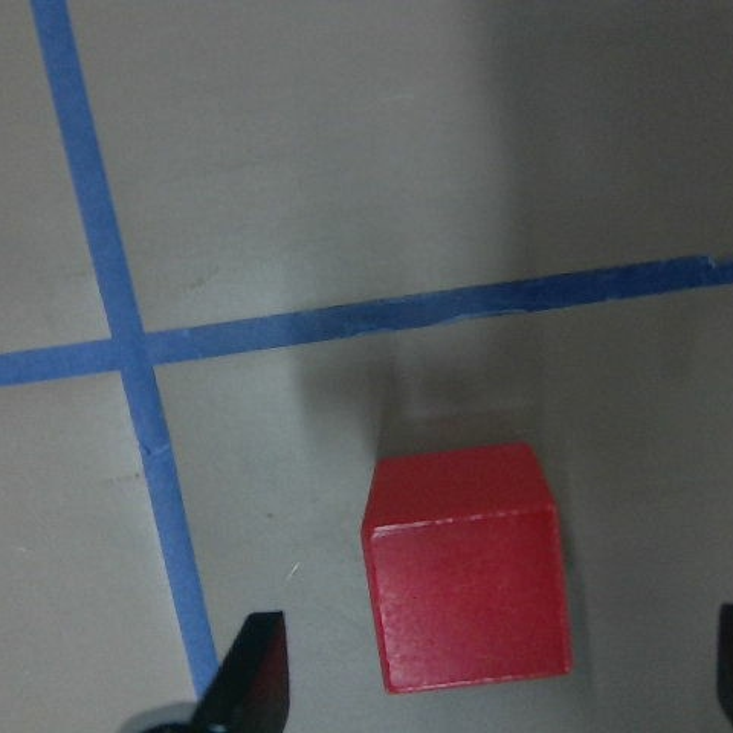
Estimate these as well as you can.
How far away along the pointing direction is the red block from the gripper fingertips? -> Approximately 19mm.
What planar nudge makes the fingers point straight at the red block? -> 6mm left; 4mm up.
